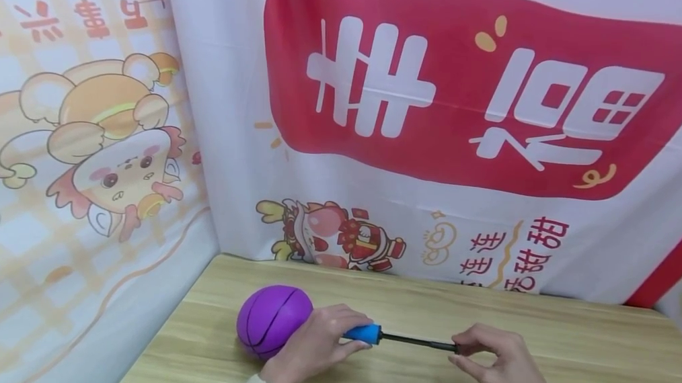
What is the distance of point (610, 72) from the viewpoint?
0.43 m

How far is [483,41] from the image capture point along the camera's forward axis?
0.44m

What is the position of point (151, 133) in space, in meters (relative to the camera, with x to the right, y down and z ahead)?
(-0.305, -0.104, 0.526)

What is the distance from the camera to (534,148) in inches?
20.26

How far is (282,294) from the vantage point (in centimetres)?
54.9

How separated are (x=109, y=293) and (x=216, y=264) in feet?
0.85

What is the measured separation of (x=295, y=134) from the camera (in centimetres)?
59.3

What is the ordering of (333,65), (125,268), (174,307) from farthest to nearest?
(174,307)
(125,268)
(333,65)

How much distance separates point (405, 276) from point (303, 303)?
302 millimetres

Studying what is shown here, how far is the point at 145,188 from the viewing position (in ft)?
1.85

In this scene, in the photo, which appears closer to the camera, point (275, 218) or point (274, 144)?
point (274, 144)

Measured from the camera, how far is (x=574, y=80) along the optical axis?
45.0 centimetres

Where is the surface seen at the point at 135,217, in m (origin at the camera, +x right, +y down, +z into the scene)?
(-0.340, 0.048, 0.546)

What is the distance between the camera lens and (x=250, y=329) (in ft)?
1.69

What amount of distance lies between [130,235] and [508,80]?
0.66 meters

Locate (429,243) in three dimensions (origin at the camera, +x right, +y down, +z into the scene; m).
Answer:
(0.185, 0.119, 0.671)

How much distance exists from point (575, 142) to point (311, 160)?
1.466 feet

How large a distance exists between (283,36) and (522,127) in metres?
0.41

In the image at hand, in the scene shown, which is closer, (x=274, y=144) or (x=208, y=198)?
(x=274, y=144)

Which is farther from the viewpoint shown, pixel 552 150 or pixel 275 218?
pixel 275 218

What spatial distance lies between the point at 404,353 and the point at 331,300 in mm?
183

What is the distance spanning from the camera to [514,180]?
573mm

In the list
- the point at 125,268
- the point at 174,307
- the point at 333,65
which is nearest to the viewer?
the point at 333,65
